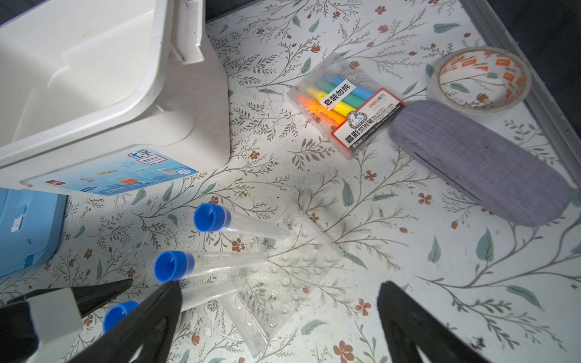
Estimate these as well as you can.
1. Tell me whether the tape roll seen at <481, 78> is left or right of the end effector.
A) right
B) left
A
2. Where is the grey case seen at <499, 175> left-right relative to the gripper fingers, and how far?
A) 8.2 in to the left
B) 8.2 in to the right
B
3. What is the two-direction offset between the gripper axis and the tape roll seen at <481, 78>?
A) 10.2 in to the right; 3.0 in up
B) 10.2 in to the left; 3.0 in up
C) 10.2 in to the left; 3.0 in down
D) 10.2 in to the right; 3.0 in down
A
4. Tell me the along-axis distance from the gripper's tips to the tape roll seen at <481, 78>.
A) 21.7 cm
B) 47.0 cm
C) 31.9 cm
A
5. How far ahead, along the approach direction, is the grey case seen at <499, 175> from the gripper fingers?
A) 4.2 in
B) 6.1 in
A
